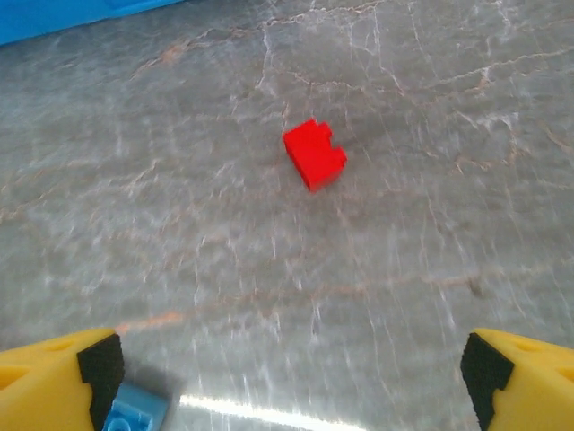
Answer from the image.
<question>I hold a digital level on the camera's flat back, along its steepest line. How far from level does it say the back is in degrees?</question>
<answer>7</answer>
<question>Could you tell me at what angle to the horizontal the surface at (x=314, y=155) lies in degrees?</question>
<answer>1</answer>
